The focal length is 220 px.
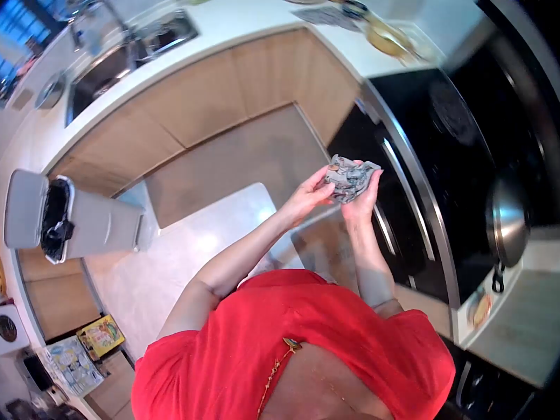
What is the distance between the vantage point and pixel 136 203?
124.0 centimetres

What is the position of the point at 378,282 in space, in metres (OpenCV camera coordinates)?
(0.200, 0.143, 0.380)

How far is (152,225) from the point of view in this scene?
1.282 meters

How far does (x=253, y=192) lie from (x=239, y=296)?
3.674 ft

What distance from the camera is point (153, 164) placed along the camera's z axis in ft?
3.791

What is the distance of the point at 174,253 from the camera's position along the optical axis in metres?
1.245

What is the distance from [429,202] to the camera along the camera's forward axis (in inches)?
21.84

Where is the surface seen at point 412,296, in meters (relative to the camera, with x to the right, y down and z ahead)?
(0.589, 0.373, 0.755)

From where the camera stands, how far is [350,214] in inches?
16.18

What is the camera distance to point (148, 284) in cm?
126.4

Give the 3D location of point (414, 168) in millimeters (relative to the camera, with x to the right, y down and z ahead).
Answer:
(424, -131, 570)

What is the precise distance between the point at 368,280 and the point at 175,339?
0.355 meters

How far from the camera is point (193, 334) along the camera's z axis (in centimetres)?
21.1

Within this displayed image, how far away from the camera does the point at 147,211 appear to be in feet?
4.128

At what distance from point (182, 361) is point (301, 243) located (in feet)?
3.743

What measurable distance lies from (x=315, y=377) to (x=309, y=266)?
45.25 inches

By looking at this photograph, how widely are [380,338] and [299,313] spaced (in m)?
0.107

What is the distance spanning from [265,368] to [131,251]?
1524mm

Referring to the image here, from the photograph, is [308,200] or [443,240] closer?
[308,200]
